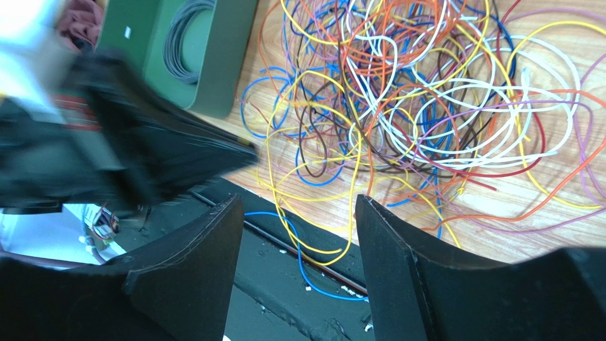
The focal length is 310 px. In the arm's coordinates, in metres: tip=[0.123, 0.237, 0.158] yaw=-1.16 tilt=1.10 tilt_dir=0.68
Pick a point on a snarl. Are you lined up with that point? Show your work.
Snarl: at (427, 93)
Spot straight below the gripper: (374, 209)
Offset right in the picture ~ 0.052 m
Offset up in the picture ~ 0.099 m
Picture right, in the arm's axes = (cos(yaw), sin(yaw)) = (cos(-1.16), sin(-1.16)) = (0.399, -0.917)
Picture up, in the arm's axes = (-sin(yaw), cos(yaw)) = (0.917, 0.399)
Move = offset right * picture right + offset up * picture up = 0.052 * (0.399, -0.917) + 0.099 * (0.917, 0.399) = (0.112, -0.008) m
Goal = tip + move = (0.123, 0.237) + (0.112, -0.008) = (0.235, 0.229) m
Distance to move = sqrt(0.112**2 + (-0.008)**2) = 0.112 m
Lined up (within 0.02 m)? 0.112 >= 0.02, so no
